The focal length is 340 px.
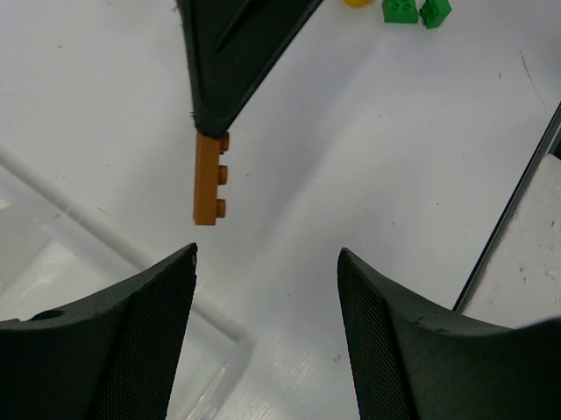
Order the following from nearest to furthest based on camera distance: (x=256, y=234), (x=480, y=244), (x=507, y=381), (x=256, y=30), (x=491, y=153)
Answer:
(x=507, y=381) < (x=256, y=30) < (x=256, y=234) < (x=480, y=244) < (x=491, y=153)

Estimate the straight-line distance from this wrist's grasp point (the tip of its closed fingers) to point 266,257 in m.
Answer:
0.231

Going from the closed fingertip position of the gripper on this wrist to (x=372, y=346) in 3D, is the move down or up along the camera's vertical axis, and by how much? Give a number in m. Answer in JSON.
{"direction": "down", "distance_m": 0.019}

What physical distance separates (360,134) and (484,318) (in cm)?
25.9

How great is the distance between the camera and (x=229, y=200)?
0.386 meters

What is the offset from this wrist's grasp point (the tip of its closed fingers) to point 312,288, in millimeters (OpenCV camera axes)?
(42, 66, 227)

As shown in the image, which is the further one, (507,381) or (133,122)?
(133,122)

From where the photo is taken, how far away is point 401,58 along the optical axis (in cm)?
45.6

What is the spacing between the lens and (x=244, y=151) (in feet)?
1.314

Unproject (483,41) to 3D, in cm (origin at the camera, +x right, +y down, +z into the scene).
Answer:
(28.9, -24.2, 48.0)

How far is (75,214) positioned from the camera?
0.362m

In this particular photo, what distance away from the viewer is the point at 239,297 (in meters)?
0.365

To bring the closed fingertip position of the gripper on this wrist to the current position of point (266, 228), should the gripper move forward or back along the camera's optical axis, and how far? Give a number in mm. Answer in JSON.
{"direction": "forward", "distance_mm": 235}

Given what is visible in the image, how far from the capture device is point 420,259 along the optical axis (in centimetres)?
39.9

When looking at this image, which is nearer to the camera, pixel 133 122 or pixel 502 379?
pixel 502 379

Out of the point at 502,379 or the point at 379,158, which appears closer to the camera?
the point at 502,379

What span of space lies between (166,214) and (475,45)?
476mm

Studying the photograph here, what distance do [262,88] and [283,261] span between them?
0.212 meters

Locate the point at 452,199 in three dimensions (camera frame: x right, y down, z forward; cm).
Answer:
(21.4, -1.5, 42.0)

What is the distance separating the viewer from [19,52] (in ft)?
1.291

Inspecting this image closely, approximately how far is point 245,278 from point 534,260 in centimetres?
34.8

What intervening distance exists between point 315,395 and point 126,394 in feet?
1.033

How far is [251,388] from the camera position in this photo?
34.7 cm

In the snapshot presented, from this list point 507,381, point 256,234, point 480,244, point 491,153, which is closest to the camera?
point 507,381

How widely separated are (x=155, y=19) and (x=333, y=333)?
0.432m

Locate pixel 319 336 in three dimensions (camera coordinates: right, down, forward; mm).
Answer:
(43, 133, 366)

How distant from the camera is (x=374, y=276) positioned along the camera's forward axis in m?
0.106
